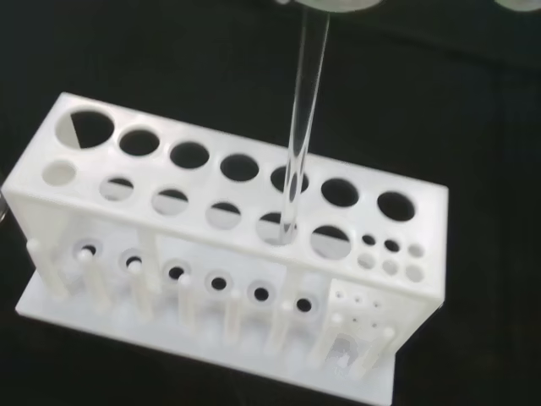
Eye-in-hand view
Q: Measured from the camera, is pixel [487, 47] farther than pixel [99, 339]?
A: yep
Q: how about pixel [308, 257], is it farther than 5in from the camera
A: yep
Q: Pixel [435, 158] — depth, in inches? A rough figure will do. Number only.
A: 17
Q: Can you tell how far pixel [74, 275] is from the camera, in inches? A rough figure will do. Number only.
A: 13
